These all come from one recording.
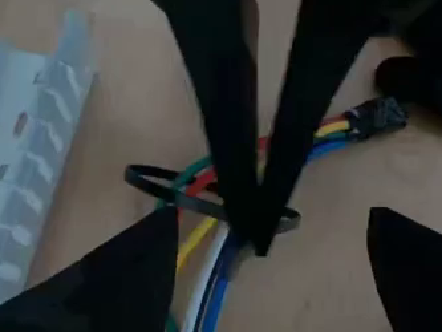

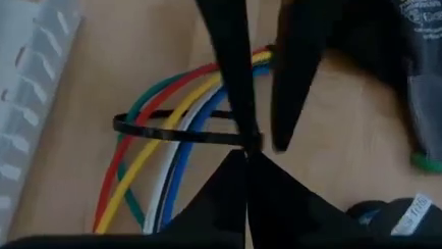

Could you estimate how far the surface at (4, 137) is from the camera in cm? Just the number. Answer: 15.2
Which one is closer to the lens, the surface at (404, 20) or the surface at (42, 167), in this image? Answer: surface at (42, 167)
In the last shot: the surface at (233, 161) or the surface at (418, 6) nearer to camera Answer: surface at (233, 161)
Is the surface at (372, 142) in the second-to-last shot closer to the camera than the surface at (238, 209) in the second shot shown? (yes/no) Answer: no
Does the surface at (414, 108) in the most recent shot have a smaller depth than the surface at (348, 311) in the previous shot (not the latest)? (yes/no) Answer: no
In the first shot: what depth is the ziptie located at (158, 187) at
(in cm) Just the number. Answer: 20.5
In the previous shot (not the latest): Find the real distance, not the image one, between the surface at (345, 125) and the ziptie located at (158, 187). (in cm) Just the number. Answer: 10.6
